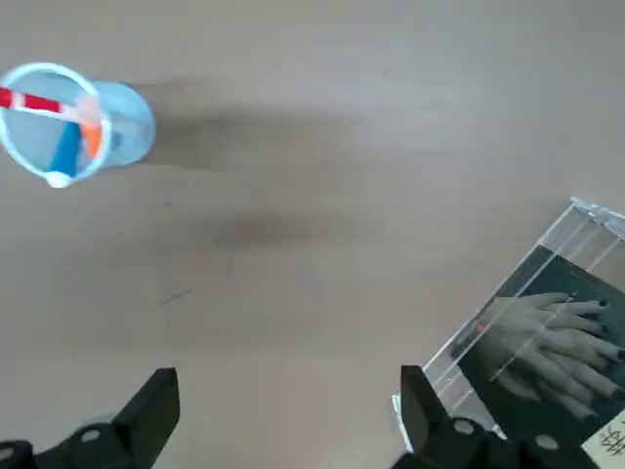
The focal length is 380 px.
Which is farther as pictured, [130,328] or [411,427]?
[130,328]

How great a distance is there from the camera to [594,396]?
30.3 centimetres

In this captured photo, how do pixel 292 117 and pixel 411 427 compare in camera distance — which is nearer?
pixel 411 427

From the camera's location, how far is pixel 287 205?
0.412m

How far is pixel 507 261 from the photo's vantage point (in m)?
0.422

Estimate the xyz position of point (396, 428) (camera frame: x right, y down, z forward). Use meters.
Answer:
(0.109, 0.252, 0.492)

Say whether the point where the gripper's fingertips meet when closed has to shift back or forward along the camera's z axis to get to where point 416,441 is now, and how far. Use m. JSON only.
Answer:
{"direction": "back", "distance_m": 0.040}

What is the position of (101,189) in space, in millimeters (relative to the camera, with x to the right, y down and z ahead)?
(-234, -52, 412)

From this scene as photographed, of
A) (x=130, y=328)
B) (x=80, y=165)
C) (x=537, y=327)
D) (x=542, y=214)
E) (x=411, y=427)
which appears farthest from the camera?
(x=130, y=328)

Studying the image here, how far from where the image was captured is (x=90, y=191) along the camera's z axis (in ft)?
1.357

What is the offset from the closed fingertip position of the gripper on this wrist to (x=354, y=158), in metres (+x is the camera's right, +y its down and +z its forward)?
(0.050, -0.135, 0.239)

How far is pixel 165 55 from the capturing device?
0.371 meters

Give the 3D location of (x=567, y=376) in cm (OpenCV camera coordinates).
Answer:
(22.1, 12.2, 32.6)

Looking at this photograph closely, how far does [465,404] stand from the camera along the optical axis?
18.73 inches

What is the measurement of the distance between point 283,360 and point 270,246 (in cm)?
14.8

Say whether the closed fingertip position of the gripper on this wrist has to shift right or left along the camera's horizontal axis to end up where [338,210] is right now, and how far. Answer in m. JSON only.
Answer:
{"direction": "right", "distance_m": 0.035}

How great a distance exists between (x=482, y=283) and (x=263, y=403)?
1.018ft

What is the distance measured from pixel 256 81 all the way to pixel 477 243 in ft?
0.955

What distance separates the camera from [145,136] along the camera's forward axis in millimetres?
373

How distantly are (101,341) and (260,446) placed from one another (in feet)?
0.818

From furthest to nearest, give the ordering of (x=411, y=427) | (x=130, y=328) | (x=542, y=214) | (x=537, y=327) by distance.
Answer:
(x=130, y=328), (x=542, y=214), (x=537, y=327), (x=411, y=427)

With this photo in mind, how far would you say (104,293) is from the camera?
0.449m

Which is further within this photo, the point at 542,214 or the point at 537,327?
the point at 542,214

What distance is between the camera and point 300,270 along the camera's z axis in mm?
433

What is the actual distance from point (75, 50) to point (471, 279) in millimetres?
480

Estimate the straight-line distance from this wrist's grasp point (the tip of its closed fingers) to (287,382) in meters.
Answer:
0.348

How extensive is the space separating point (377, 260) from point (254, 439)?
0.299 metres
